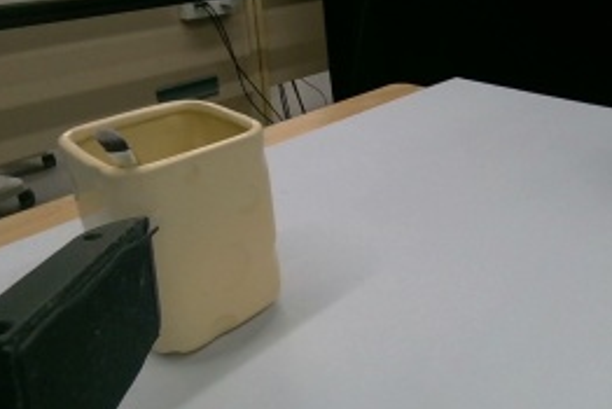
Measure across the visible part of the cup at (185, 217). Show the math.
Real size ≈ 13.0 cm
Edges: (148, 107), (224, 334)
Size in the image = √((224 − 148)² + (334 − 107)²) = 239 px
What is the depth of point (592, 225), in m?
0.360
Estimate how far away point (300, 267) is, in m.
0.332
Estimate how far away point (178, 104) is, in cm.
28.8
